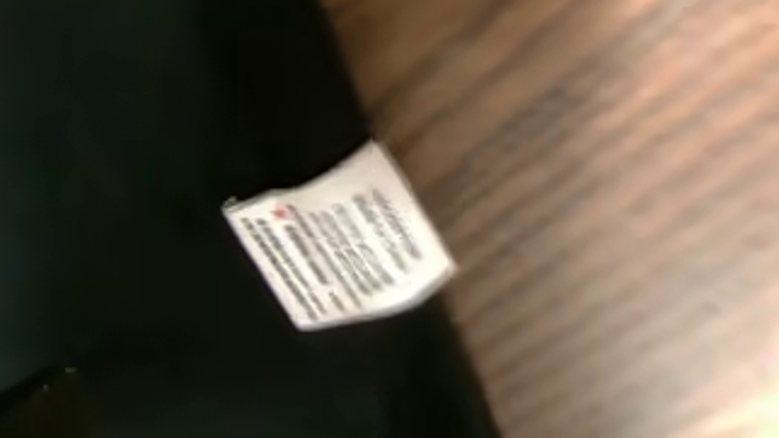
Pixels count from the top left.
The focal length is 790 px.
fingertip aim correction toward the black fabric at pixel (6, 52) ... left 9 cm / up 2 cm
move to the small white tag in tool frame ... left 2 cm / up 1 cm / forward 3 cm
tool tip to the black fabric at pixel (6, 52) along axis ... 8 cm
